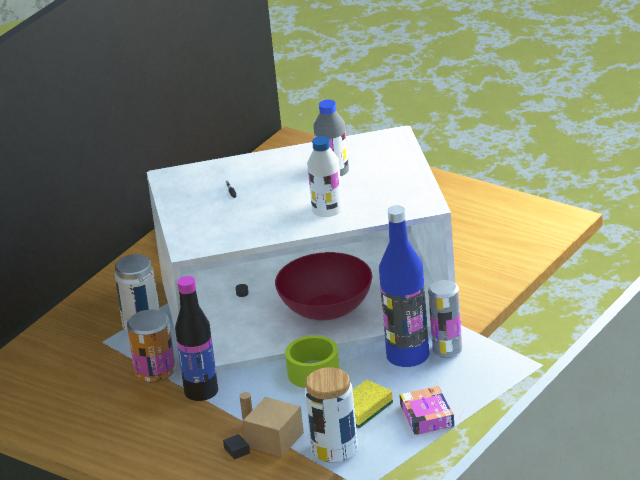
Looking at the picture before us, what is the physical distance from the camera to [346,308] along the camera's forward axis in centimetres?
434.7

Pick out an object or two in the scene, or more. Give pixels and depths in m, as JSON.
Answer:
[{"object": "bottle", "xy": [324, 179], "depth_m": 4.218}, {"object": "can", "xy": [445, 318], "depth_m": 4.241}]

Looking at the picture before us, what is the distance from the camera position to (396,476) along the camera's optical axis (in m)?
5.480

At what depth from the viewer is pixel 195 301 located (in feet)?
13.644

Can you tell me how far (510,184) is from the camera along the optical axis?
21.265 feet

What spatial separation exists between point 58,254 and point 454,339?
780 mm

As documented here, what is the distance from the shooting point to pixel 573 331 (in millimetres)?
5892

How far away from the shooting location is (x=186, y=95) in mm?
4744

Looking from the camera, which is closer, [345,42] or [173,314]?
[173,314]

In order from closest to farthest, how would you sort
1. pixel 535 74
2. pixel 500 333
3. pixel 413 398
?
pixel 413 398 → pixel 500 333 → pixel 535 74

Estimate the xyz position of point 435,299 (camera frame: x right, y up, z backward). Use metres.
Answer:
(0.199, -0.103, -4.225)

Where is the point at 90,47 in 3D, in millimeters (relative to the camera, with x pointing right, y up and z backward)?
(-418, 350, -4459)

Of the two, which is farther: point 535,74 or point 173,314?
point 535,74

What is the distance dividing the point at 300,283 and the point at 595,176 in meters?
2.169

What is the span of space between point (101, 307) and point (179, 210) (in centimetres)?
30.8

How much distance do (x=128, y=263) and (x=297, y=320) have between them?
1.050 ft

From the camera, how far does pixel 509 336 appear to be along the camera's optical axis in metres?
5.898

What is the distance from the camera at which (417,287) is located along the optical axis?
13.780 feet
